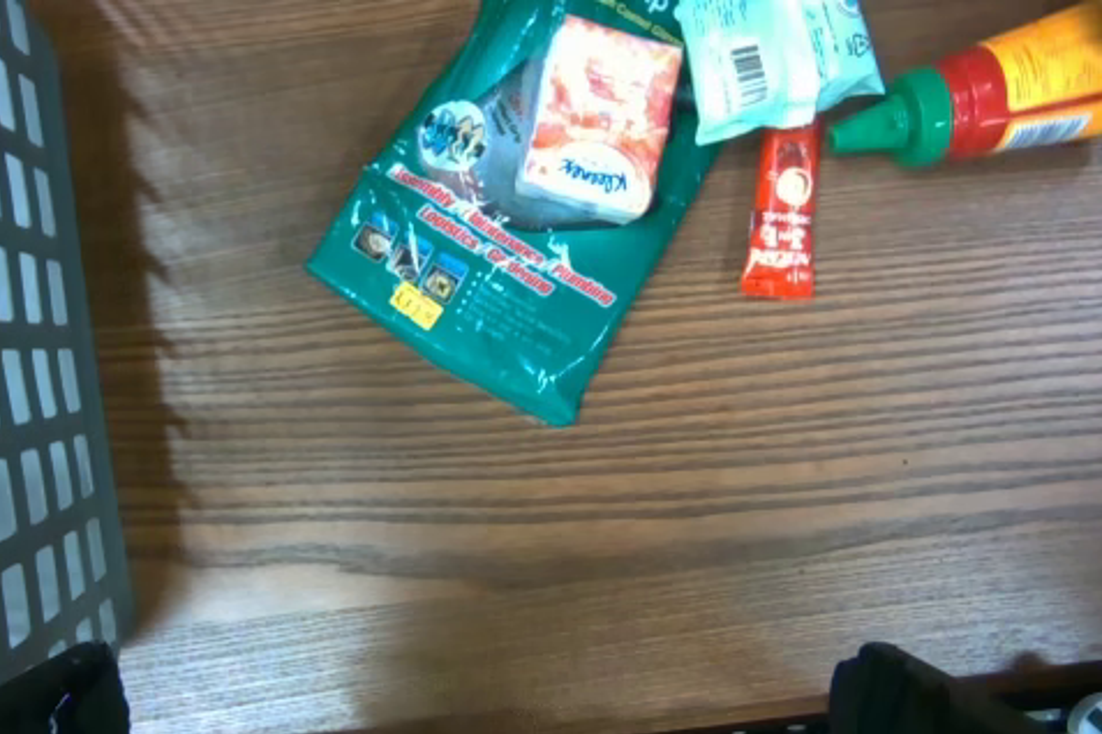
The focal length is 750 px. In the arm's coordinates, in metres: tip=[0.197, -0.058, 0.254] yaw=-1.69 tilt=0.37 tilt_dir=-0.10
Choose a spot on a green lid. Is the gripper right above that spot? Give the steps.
Green lid: at (906, 125)
Where the gripper would land: (491, 440)
Gap right in the picture: about 0.177 m
Gap up in the picture: about 0.141 m
Picture right, in the arm's axes = (cos(yaw), sin(yaw)) = (cos(-1.69), sin(-1.69)) = (-0.119, -0.993)
Picture up, in the arm's axes = (-sin(yaw), cos(yaw)) = (0.993, -0.119)
Move = gap right * picture right + gap up * picture up = 0.177 * (-0.119, -0.993) + 0.141 * (0.993, -0.119) = (0.119, -0.193) m
Target = tip + move = (0.197, -0.058) + (0.119, -0.193) = (0.316, -0.251) m
Distance to move = sqrt(0.119^2 + (-0.193)^2) = 0.227 m
Lined up (within 0.02 m)? 0.227 >= 0.02, so no
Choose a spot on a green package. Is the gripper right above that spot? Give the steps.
Green package: at (500, 231)
Where the gripper would land: (491, 440)
Gap right in the picture: about 0.004 m
Gap up in the picture: about 0.095 m
Picture right, in the arm's axes = (cos(yaw), sin(yaw)) = (cos(-1.69), sin(-1.69)) = (-0.119, -0.993)
Picture up, in the arm's axes = (-sin(yaw), cos(yaw)) = (0.993, -0.119)
Move = gap right * picture right + gap up * picture up = 0.004 * (-0.119, -0.993) + 0.095 * (0.993, -0.119) = (0.094, -0.015) m
Target = tip + move = (0.197, -0.058) + (0.094, -0.015) = (0.291, -0.073) m
Distance to move = sqrt(0.094^2 + (-0.015)^2) = 0.095 m
Lined up (within 0.02 m)? 0.095 >= 0.02, so no
